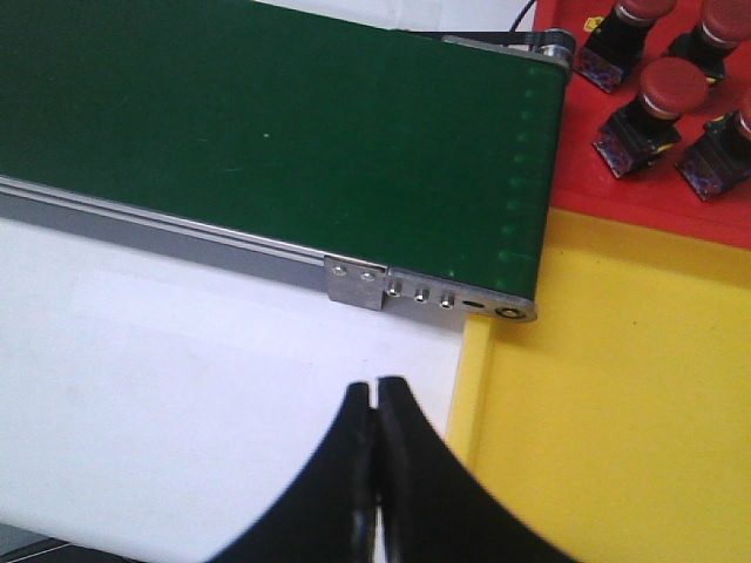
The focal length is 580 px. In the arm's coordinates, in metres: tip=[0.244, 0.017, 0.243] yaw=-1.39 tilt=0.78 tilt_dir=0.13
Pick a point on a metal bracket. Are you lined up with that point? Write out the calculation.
Metal bracket: pixel (356, 282)
Going straight down, the gripper lands at: (367, 491)
Gap right in the image ≈ -0.005 m
Gap up in the image ≈ 0.104 m
Image right, in the arm's axes = (cos(yaw), sin(yaw)) = (cos(-1.39), sin(-1.39)) = (0.180, -0.984)
Image up, in the arm's axes = (-sin(yaw), cos(yaw)) = (0.984, 0.180)
Move = gap right * image right + gap up * image up = -0.005 * (0.180, -0.984) + 0.104 * (0.984, 0.180) = (0.101, 0.024) m
Target = tip + move = (0.244, 0.017) + (0.101, 0.024) = (0.345, 0.041) m
Distance to move = sqrt(0.101^2 + 0.024^2) = 0.104 m
Lined up (within 0.02 m)? 0.104 >= 0.02, so no
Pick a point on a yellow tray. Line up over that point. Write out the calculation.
Yellow tray: pixel (601, 415)
Going straight down, the gripper lands at: (367, 491)
Gap right in the image ≈ 0.136 m
Gap up in the image ≈ 0.039 m
Image right, in the arm's axes = (cos(yaw), sin(yaw)) = (cos(-1.39), sin(-1.39)) = (0.180, -0.984)
Image up, in the arm's axes = (-sin(yaw), cos(yaw)) = (0.984, 0.180)
Move = gap right * image right + gap up * image up = 0.136 * (0.180, -0.984) + 0.039 * (0.984, 0.180) = (0.063, -0.127) m
Target = tip + move = (0.244, 0.017) + (0.063, -0.127) = (0.307, -0.110) m
Distance to move = sqrt(0.063^2 + (-0.127)^2) = 0.142 m
Lined up already (within 0.02 m)? 0.142 >= 0.02, so no
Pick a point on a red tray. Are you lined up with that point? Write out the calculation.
Red tray: pixel (655, 198)
Going straight down, the gripper lands at: (367, 491)
Gap right in the image ≈ 0.196 m
Gap up in the image ≈ 0.181 m
Image right, in the arm's axes = (cos(yaw), sin(yaw)) = (cos(-1.39), sin(-1.39)) = (0.180, -0.984)
Image up, in the arm's axes = (-sin(yaw), cos(yaw)) = (0.984, 0.180)
Move = gap right * image right + gap up * image up = 0.196 * (0.180, -0.984) + 0.181 * (0.984, 0.180) = (0.213, -0.160) m
Target = tip + move = (0.244, 0.017) + (0.213, -0.160) = (0.457, -0.143) m
Distance to move = sqrt(0.213^2 + (-0.160)^2) = 0.266 m
Lined up (within 0.02 m)? 0.266 >= 0.02, so no
